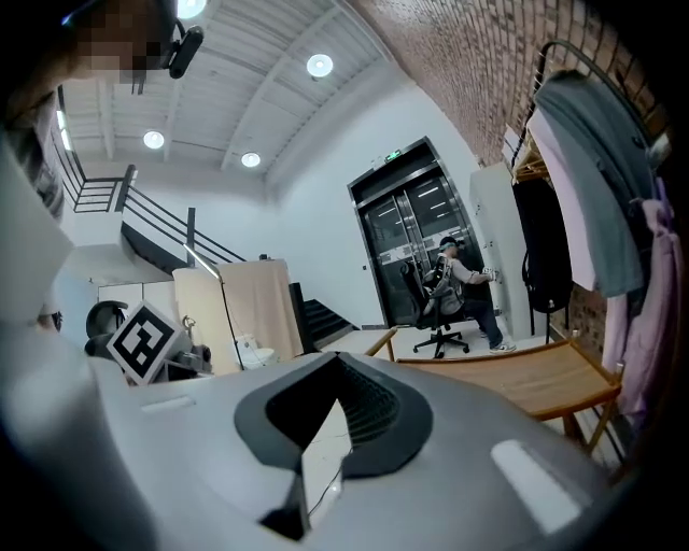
- So how far away from us is the point at (421, 333) in this picture? [meters] Return JSON.
- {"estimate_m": 2.45}
- Work out how far the point at (418, 265) is from the camera's viewpoint. [meters] Return JSON.
- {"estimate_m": 2.89}
- What's the range from the camera to the point at (385, 290)? [meters] Return JSON.
- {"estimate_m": 3.34}
- Guess how far the point at (381, 150) is from the lens. [meters] Return JSON.
- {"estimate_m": 2.86}
